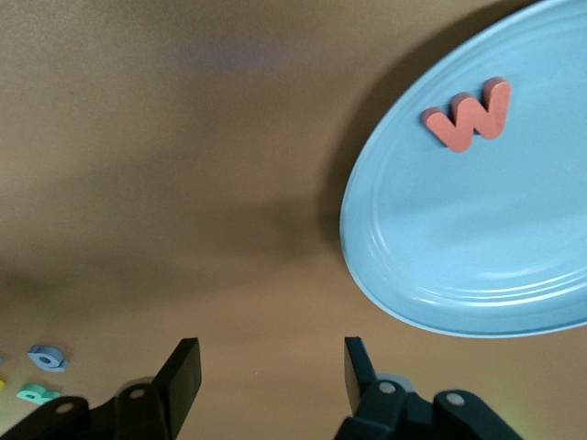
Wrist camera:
(1) Along the viewing direction, how far away is the spot at (285, 207), in cm? Digits only.
Solution: 20.3
(2) Measure the straight-line distance from the spot at (63, 368) to the spot at (285, 207). Give it in cm. Digits only.
Solution: 28.4
(3) How far off is the spot at (63, 368) from whoever took this picture, in cm? Digits only.
Solution: 32.8
(4) what is distance between the spot at (192, 397) and the spot at (438, 280)
Give it in cm. Digits only.
Solution: 15.9
(5) How far off is the spot at (381, 386) from whoever took this picture, in cm? Digits only.
Solution: 11.2
(6) Could you check if the spot at (75, 181) is closer to the camera than 40 cm?
Solution: yep
